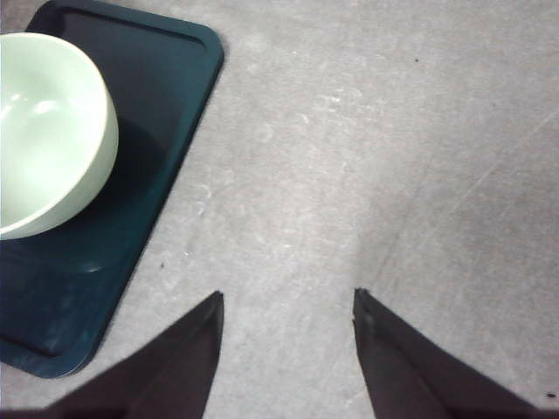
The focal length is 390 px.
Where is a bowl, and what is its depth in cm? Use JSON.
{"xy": [58, 127], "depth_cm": 28.3}
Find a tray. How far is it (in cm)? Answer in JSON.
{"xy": [65, 277], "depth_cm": 26.0}
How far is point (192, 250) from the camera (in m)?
0.266
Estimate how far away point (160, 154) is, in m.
0.283
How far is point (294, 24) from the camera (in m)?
0.316
